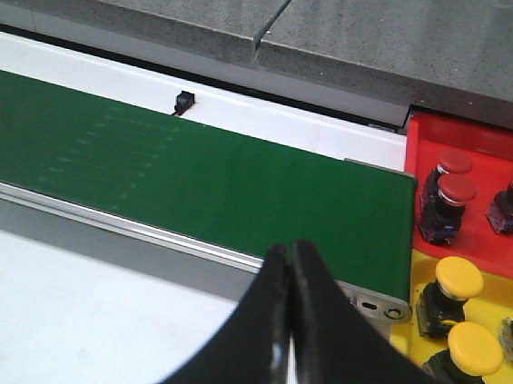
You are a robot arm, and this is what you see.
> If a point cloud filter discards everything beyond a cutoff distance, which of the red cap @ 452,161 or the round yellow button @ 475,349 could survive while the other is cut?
the round yellow button
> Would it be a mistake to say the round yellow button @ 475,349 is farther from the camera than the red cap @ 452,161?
yes
